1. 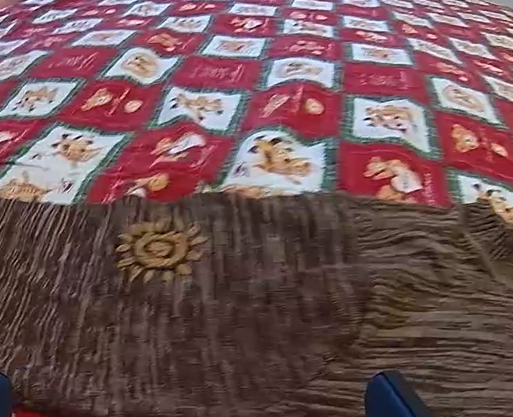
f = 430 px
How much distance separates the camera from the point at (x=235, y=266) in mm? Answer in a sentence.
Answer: Seen from the camera, the point at (x=235, y=266) lies at a depth of 249 mm.
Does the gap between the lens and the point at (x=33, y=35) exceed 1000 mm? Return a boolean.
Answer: False
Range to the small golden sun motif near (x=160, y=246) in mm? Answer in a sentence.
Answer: Measured from the camera, the small golden sun motif near (x=160, y=246) is 263 mm away.
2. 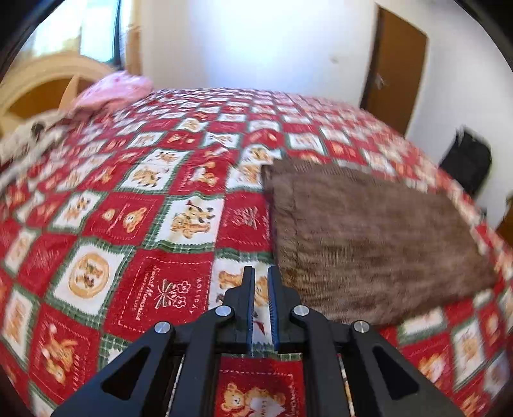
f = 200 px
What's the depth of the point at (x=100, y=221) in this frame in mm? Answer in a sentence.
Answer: The estimated depth of the point at (x=100, y=221) from the camera is 192 mm.
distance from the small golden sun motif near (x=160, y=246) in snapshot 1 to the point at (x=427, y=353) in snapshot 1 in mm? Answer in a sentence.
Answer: The estimated distance from the point at (x=427, y=353) in snapshot 1 to the small golden sun motif near (x=160, y=246) in snapshot 1 is 172 mm.
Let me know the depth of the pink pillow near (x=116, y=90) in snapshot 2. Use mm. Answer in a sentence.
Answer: The camera sees the pink pillow near (x=116, y=90) in snapshot 2 at a depth of 728 mm.
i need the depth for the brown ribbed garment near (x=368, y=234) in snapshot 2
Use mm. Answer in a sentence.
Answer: The scene depth at the brown ribbed garment near (x=368, y=234) in snapshot 2 is 207 mm.
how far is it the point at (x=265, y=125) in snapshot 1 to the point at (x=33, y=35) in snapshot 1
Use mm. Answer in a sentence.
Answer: A string stretched from the point at (x=265, y=125) in snapshot 1 to the point at (x=33, y=35) in snapshot 1 would measure 535 mm.
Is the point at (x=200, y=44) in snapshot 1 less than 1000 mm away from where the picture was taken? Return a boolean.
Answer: True
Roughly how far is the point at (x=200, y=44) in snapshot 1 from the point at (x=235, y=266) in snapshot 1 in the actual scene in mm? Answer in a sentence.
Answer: The point at (x=235, y=266) in snapshot 1 lies at a distance from the point at (x=200, y=44) in snapshot 1 of about 423 mm.
